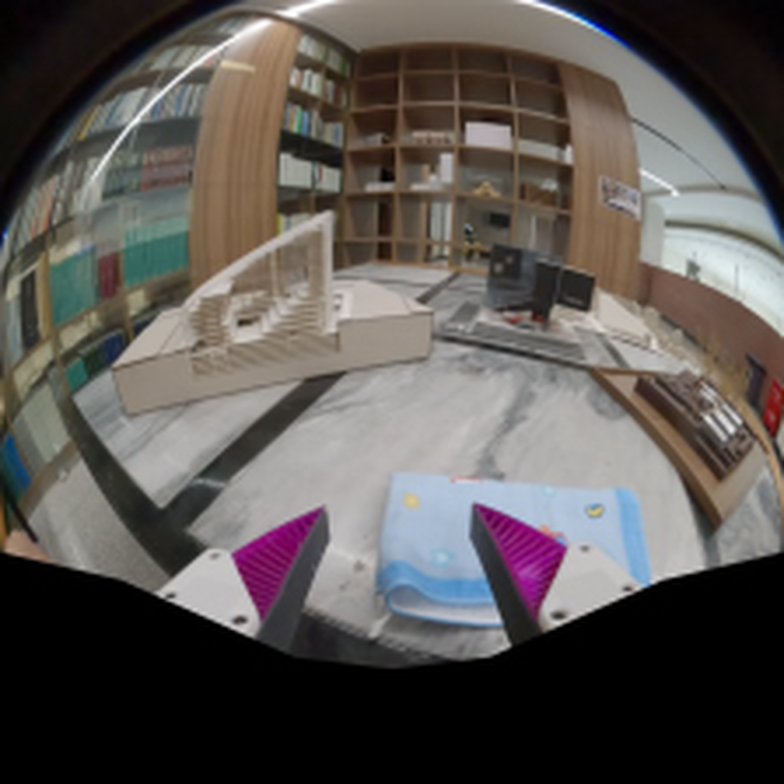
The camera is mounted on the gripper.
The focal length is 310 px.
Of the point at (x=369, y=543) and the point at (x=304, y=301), the point at (x=304, y=301) is higher.
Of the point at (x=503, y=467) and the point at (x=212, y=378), the point at (x=503, y=467) is lower.
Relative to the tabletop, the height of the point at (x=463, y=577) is 0.6 inches.
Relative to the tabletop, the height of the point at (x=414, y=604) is 0.7 inches.
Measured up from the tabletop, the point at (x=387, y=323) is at 2.9 inches.
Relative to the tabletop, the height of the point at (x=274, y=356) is 1.8 inches.
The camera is 8.8 inches above the tabletop.
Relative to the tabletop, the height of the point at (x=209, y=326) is 4.3 inches.
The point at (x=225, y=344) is 3.1 inches above the tabletop.
